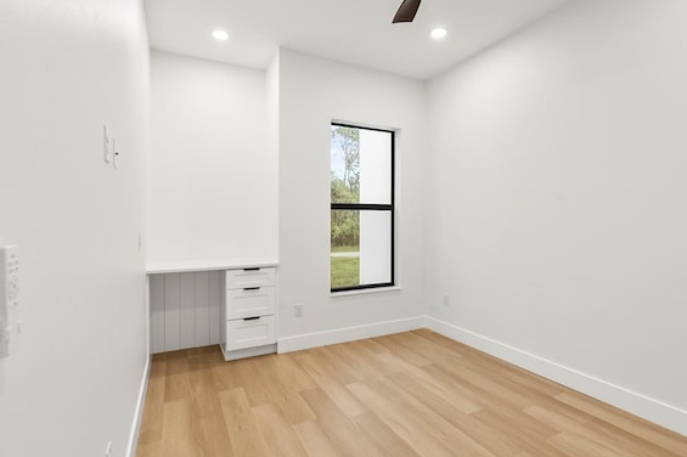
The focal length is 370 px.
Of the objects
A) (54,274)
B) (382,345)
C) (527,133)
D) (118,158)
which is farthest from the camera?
(382,345)

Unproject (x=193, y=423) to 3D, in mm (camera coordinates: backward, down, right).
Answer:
(-2188, 1137, -867)

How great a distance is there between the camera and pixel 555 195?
2.72 m

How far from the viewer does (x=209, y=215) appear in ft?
11.9

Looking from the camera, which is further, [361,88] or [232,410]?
[361,88]

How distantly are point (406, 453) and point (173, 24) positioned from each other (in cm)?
343

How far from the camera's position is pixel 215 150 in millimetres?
3649

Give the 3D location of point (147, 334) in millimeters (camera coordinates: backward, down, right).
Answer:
(-3026, 850, -1555)

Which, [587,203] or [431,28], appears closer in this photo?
[587,203]

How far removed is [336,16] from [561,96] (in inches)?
70.8

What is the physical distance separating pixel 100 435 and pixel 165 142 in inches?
111

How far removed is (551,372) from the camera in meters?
2.69

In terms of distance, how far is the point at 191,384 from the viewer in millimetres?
2712

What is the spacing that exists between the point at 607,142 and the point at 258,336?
9.91 ft

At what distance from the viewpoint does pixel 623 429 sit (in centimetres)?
203

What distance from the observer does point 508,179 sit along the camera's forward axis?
3093 millimetres

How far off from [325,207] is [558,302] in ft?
6.96

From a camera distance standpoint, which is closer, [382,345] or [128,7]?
[128,7]

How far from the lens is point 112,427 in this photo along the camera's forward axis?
138 centimetres

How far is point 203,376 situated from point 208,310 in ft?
2.73

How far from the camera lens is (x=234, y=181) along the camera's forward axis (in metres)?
3.72

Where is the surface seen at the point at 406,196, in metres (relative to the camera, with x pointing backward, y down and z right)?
(-3.99, -0.35, 0.69)

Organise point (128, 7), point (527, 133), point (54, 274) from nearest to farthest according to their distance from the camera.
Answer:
point (54, 274)
point (128, 7)
point (527, 133)
